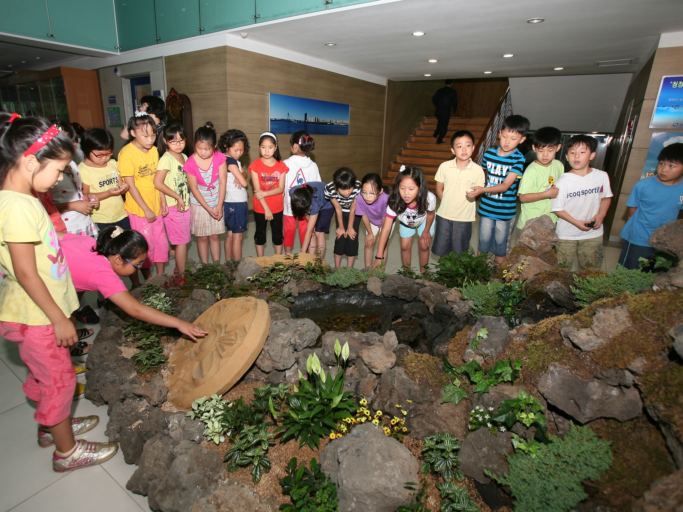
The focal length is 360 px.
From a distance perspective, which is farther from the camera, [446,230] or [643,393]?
[446,230]

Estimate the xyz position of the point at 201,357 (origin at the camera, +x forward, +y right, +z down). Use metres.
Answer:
(2.25, -0.89, 0.65)

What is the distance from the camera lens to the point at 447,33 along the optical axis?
17.4ft

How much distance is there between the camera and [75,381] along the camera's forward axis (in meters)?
1.95

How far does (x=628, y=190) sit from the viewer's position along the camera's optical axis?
5.93 m

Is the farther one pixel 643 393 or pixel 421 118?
pixel 421 118

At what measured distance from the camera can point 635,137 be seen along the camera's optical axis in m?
5.78

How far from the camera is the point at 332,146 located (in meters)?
8.35

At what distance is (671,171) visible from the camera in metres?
3.13

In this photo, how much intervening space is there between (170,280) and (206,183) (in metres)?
1.13

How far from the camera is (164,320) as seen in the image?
199cm

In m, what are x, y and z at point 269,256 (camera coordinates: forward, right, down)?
(3.74, -0.77, 0.00)

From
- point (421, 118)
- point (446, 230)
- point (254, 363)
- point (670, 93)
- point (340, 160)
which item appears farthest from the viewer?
point (421, 118)

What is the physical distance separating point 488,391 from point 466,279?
4.04 ft

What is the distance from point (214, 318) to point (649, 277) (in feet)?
9.02

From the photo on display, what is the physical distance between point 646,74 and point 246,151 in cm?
648

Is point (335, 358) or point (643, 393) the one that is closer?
point (643, 393)

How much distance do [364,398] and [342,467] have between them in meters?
0.52

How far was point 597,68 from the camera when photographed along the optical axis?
761 cm

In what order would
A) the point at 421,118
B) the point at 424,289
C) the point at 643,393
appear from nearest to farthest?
the point at 643,393, the point at 424,289, the point at 421,118

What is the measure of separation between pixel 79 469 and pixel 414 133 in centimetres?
1172

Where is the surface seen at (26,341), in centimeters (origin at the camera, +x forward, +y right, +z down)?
(169, -155, 42)

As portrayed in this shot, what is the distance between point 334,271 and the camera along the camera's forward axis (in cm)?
343
